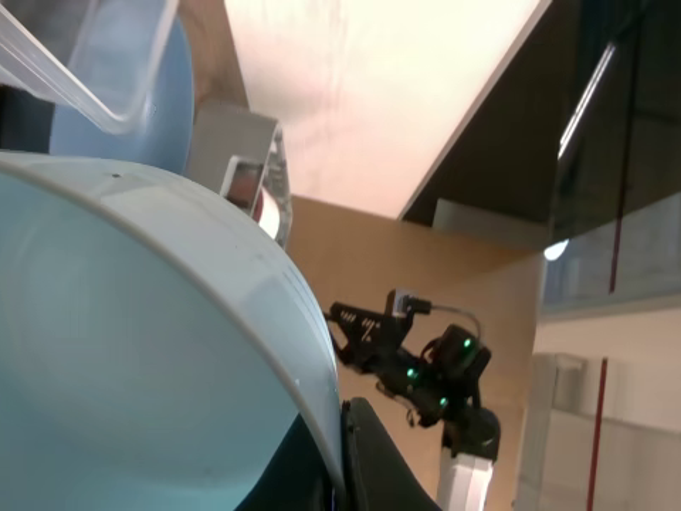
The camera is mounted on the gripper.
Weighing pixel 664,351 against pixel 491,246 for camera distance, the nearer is pixel 491,246.
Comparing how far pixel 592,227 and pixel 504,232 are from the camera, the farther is pixel 592,227.
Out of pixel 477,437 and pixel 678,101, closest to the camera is pixel 477,437.
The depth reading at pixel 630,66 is 184 cm.
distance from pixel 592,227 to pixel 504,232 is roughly 129 cm
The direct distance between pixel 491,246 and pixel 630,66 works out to 121 cm.
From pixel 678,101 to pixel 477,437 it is 177 cm.
